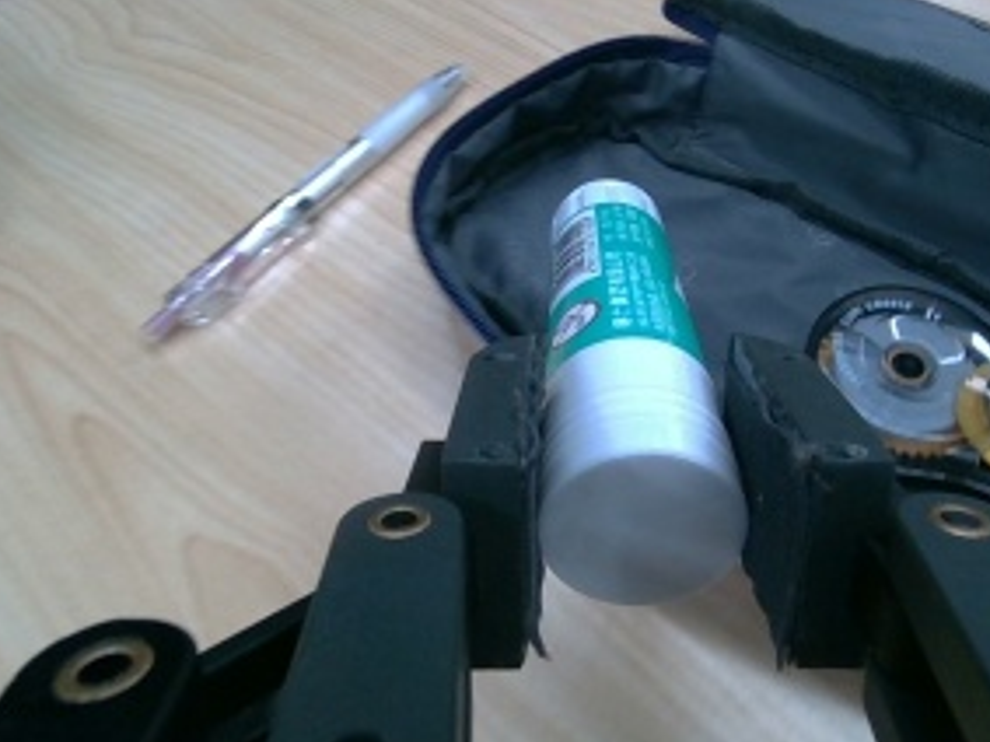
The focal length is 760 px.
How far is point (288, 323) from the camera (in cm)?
23.3
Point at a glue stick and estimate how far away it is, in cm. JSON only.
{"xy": [641, 519], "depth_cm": 8.2}
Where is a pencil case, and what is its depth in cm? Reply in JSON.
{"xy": [876, 152], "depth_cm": 21.4}
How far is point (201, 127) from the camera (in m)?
0.293
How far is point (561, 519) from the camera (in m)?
0.082
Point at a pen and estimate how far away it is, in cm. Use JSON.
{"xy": [211, 292], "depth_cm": 23.4}
